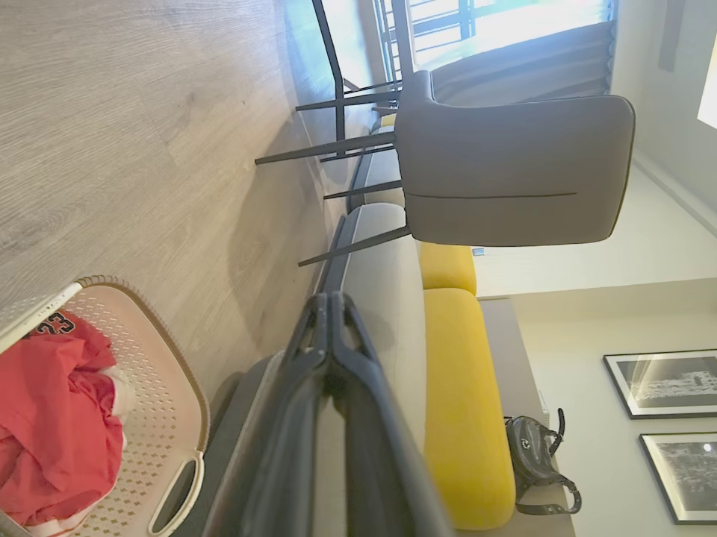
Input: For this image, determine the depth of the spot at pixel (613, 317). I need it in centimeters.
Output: 257.0cm
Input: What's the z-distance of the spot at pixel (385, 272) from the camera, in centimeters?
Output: 141.5cm
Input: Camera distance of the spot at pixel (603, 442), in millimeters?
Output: 1991mm
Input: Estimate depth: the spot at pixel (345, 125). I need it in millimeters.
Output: 1678mm
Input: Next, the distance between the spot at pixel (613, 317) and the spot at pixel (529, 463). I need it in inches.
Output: 55.5in
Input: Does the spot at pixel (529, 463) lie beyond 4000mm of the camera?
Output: No
